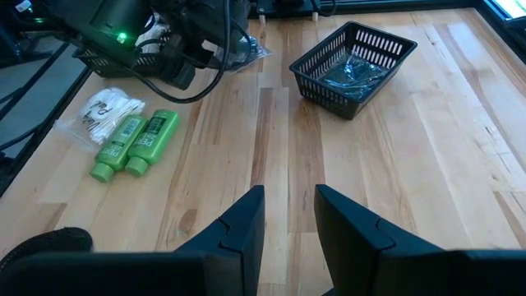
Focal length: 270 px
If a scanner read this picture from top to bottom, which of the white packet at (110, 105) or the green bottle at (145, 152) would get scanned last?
The green bottle.
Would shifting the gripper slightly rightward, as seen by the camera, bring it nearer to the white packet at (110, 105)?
No.
